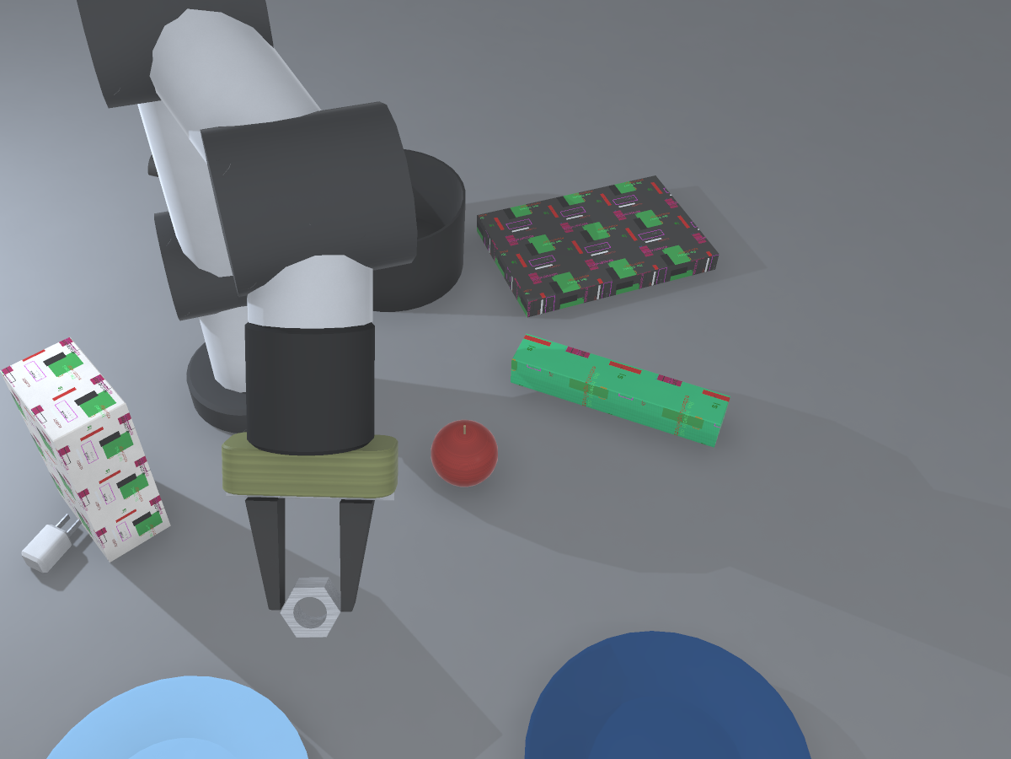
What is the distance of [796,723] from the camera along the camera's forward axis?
2.561 ft

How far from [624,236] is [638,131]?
25.4 centimetres

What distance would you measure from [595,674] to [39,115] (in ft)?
3.405

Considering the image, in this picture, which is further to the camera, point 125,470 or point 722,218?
point 722,218

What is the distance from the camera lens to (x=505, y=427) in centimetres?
100.3

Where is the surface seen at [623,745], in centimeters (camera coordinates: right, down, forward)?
(9.1, 28.2, 78.6)

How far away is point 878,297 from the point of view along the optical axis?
114.9cm

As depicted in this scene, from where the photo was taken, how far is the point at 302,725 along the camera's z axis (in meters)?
0.792

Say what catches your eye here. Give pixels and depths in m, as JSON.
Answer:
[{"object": "charger", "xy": [49, 546], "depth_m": 0.869}]

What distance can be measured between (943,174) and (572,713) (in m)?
0.896

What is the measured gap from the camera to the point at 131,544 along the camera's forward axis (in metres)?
0.889

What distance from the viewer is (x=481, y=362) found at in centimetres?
106.1

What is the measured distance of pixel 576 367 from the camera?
1.012 m

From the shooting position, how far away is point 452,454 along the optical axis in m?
0.913

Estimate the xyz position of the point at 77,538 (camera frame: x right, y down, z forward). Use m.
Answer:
(-0.378, 0.140, 0.900)

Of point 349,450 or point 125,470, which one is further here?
point 125,470

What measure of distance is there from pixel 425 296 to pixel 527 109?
0.408 m
